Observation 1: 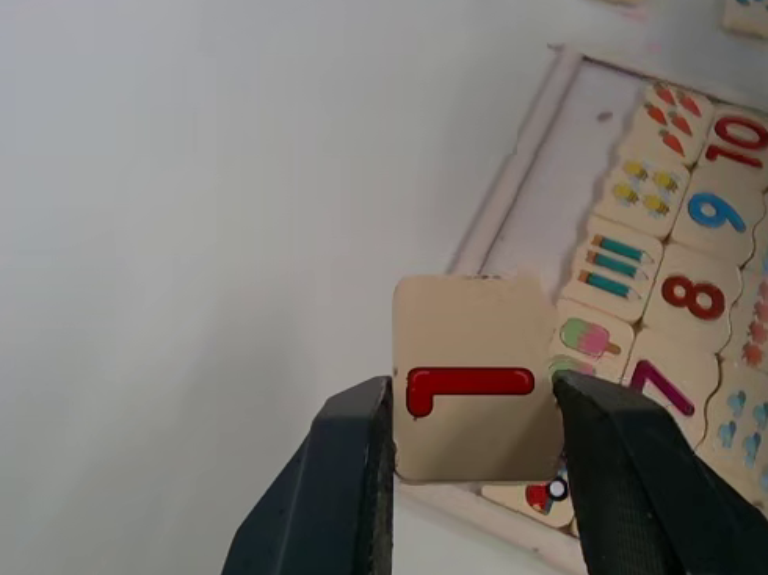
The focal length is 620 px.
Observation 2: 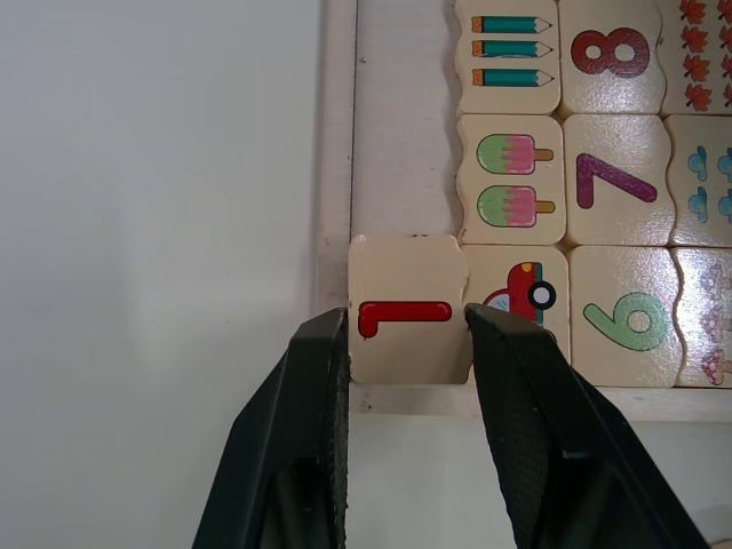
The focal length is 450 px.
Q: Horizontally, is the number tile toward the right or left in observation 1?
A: right
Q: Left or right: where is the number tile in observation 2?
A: right
